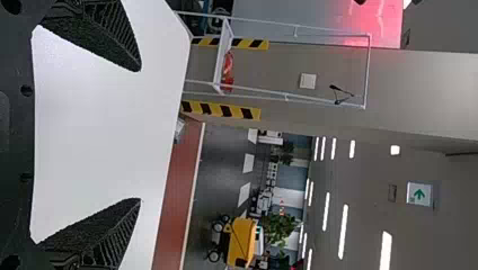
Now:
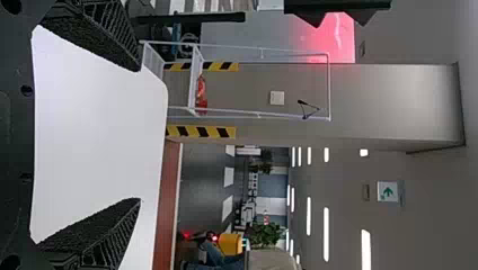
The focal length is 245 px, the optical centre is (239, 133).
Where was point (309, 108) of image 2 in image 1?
[342, 94]
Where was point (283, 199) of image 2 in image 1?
[301, 192]
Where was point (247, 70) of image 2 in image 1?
[278, 49]
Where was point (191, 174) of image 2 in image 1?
[210, 156]
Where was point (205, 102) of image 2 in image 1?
[232, 80]
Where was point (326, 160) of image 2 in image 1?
[351, 156]
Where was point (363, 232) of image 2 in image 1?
[385, 234]
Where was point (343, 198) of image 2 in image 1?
[365, 197]
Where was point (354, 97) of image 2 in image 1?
[394, 86]
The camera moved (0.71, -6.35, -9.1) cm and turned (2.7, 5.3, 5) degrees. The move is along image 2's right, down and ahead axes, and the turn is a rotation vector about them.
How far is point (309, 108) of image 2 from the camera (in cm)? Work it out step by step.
Same point in image 1: (342, 94)
Lens distortion: small
Without the rotation = (342, 94) rotated by (-2.7, -5.3, -5) degrees = (313, 99)
Shift in y = 99 − 108 = -9 px, too small to triangulate
Estimated depth ≈ 214.3 cm
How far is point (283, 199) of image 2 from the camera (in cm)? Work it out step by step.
Same point in image 1: (301, 192)
Lens distortion: small
Without the rotation = (301, 192) rotated by (-2.7, -5.3, -5) degrees = (283, 198)
Shift in y = 198 − 199 = -1 px, too small to triangulate
Estimated depth ≈ 1103.3 cm
